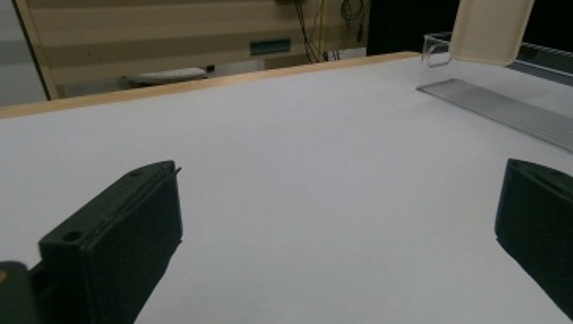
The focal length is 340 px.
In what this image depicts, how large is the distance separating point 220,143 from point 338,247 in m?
0.166

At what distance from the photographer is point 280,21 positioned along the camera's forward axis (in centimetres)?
156.7

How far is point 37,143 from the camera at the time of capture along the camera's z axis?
1.057ft

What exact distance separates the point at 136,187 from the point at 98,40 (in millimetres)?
1431

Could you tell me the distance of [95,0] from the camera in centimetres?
119.9

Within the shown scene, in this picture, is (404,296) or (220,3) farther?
(220,3)

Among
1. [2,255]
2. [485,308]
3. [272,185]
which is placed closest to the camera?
[485,308]

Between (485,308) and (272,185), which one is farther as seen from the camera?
(272,185)

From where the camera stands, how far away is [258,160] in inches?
12.09

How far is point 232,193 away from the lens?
0.869ft

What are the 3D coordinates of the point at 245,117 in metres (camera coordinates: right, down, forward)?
(-0.045, -0.049, 0.382)

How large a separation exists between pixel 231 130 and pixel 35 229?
0.183 metres

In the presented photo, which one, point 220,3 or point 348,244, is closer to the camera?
point 348,244

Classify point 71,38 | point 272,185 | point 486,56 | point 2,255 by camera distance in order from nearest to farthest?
point 2,255 → point 272,185 → point 486,56 → point 71,38

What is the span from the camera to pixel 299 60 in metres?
1.732

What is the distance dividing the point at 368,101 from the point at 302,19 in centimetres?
132.5

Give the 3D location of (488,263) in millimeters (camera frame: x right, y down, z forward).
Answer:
(126, 63, 208)

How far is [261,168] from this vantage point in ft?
0.970

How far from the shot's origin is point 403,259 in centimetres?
21.0

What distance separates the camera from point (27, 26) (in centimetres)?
114.4

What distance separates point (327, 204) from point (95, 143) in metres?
0.226

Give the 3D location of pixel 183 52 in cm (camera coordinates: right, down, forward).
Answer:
(-42.8, -45.6, 143.7)

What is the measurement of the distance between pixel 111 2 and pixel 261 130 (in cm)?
118.2
